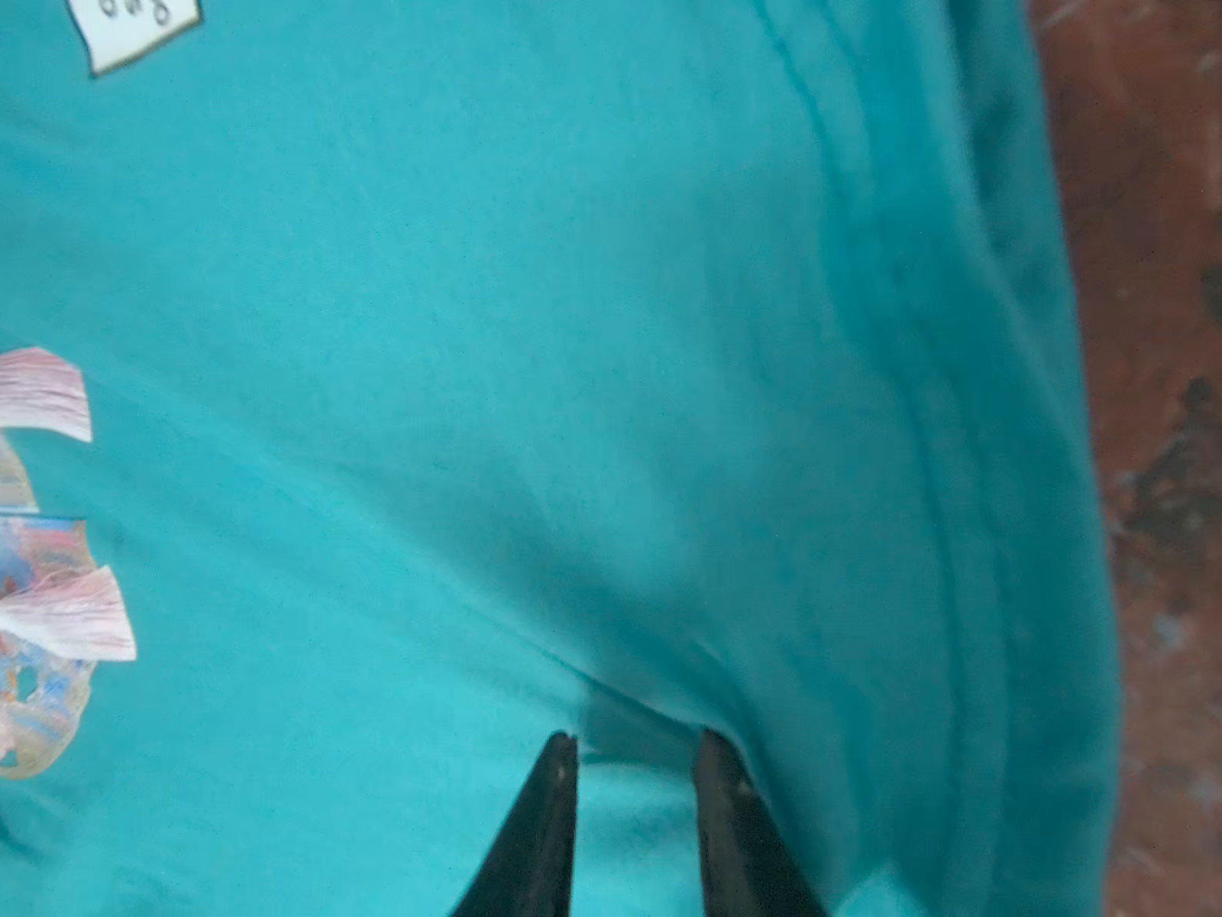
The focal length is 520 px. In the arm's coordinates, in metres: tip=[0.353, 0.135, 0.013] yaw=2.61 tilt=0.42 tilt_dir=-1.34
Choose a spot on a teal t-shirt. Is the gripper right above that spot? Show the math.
Teal t-shirt: at (566, 322)
Going straight down, the gripper lands at: (633, 741)
Gap right in the image ≈ -0.013 m
Gap up in the image ≈ 0.073 m
Image right, in the arm's axes = (cos(yaw), sin(yaw)) = (cos(2.61), sin(2.61)) = (-0.862, 0.507)
Image up, in the arm's axes = (-sin(yaw), cos(yaw)) = (-0.507, -0.862)
Move = gap right · image right + gap up · image up = -0.013 · (-0.862, 0.507) + 0.073 · (-0.507, -0.862) = (-0.026, -0.070) m
Goal = tip + move = (0.353, 0.135) + (-0.026, -0.070) = (0.327, 0.065) m
Length of the move = √((-0.026)² + (-0.070)²) = 0.075 m
Lined up (within 0.02 m)? 0.075 ≥ 0.02, so no
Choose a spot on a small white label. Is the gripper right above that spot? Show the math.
Small white label: at (117, 33)
Going straight down, the gripper lands at: (633, 741)
Gap right in the image ≈ -0.103 m
Gap up in the image ≈ 0.126 m
Image right, in the arm's axes = (cos(yaw), sin(yaw)) = (cos(2.61), sin(2.61)) = (-0.862, 0.507)
Image up, in the arm's axes = (-sin(yaw), cos(yaw)) = (-0.507, -0.862)
Move = gap right · image right + gap up · image up = -0.103 · (-0.862, 0.507) + 0.126 · (-0.507, -0.862) = (0.025, -0.161) m
Goal = tip + move = (0.353, 0.135) + (0.025, -0.161) = (0.378, -0.026) m
Length of the move = √(0.025² + (-0.161)²) = 0.163 m
Lined up (within 0.02 m)? 0.163 ≥ 0.02, so no
